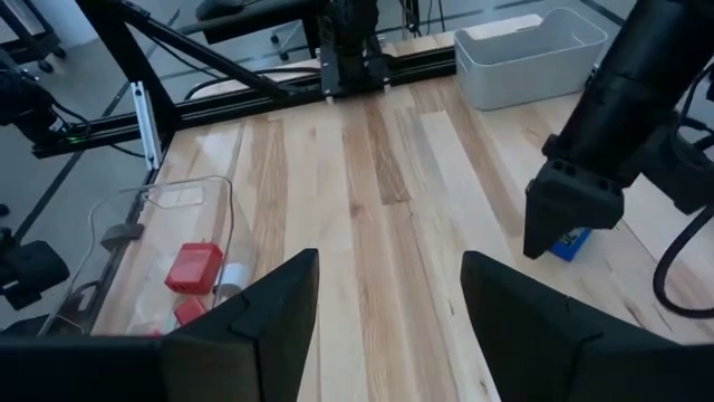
how much left or right till im lined up with the red block seen at <199, 258> -> It comes to 19.9 cm to the left.
Advance the TCP 51 cm along its approach direction: would it remain short of the red block seen at <199, 258>? -> no
